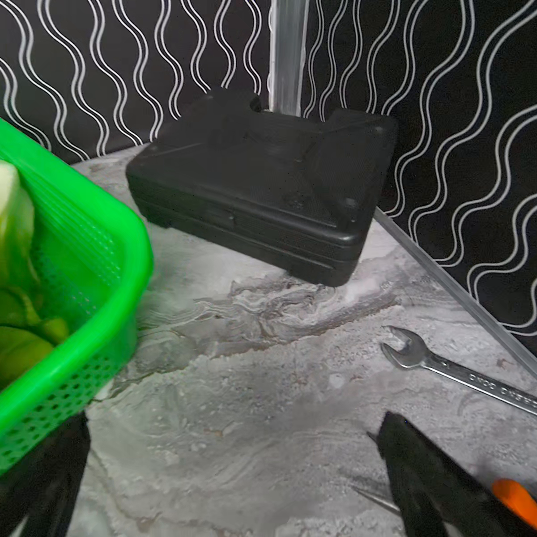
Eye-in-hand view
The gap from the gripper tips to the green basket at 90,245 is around 8.3 in.
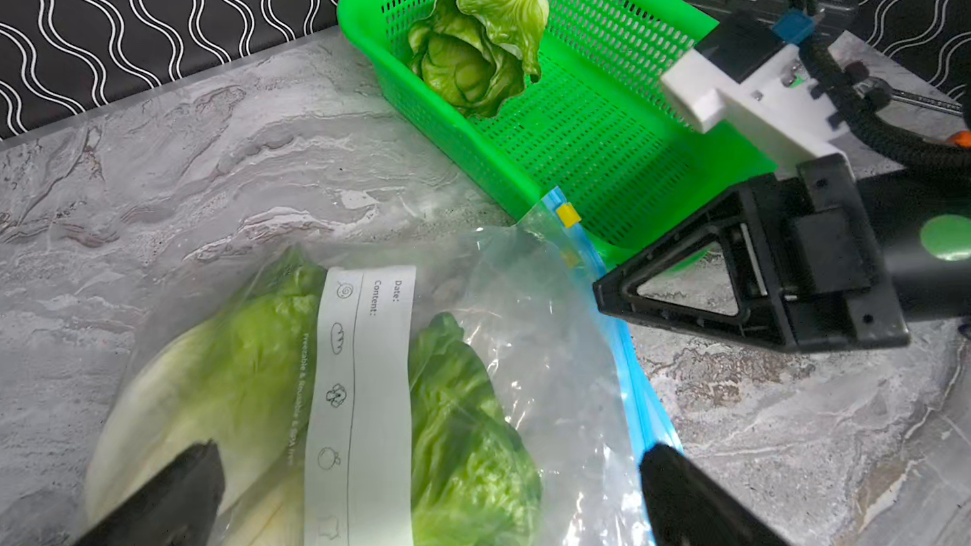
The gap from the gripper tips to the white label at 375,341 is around 5.6 in.
